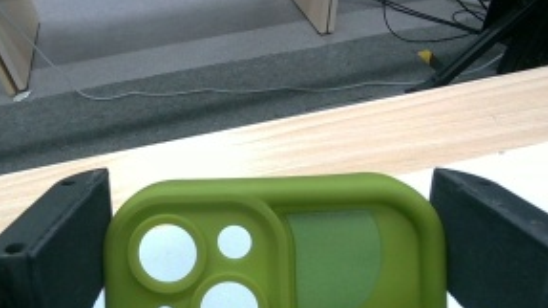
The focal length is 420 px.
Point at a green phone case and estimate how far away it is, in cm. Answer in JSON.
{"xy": [275, 274], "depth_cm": 8.4}
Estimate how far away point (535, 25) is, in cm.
121.2
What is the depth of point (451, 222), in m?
0.087
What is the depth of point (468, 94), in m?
0.354
